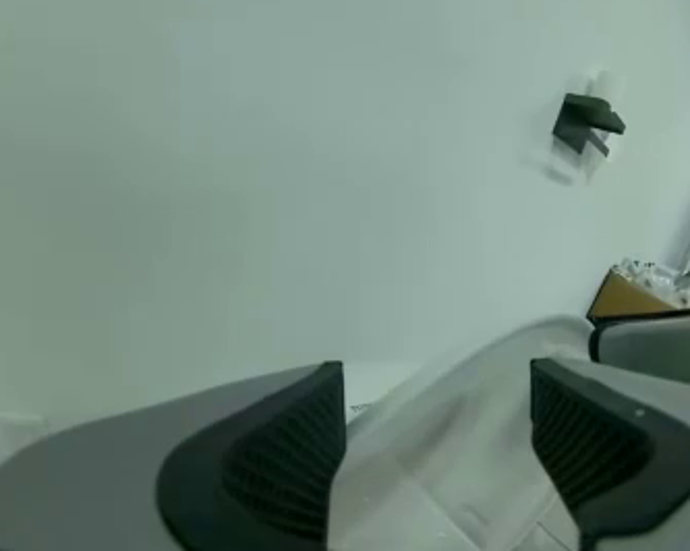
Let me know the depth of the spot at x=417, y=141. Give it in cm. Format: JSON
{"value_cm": 42}
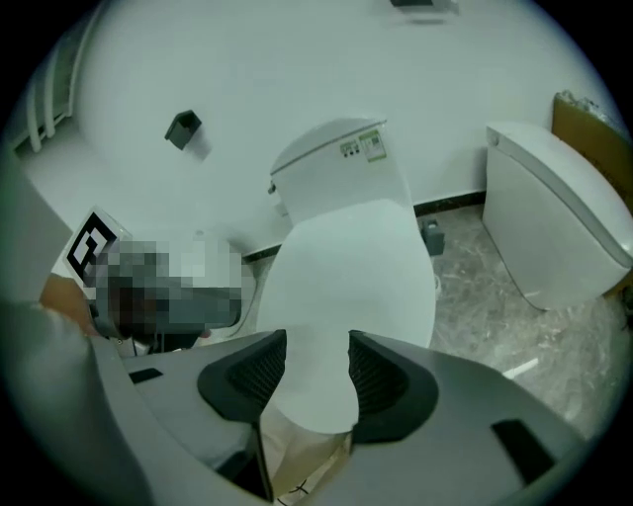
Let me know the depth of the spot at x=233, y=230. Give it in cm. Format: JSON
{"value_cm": 111}
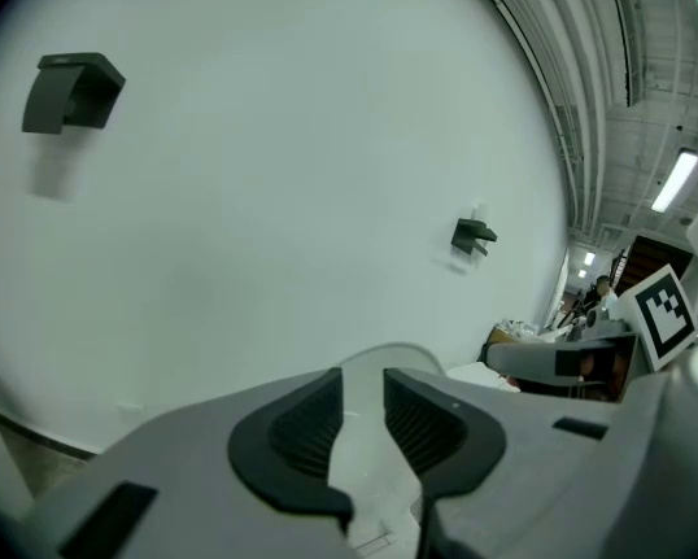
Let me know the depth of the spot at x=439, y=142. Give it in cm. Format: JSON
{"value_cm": 49}
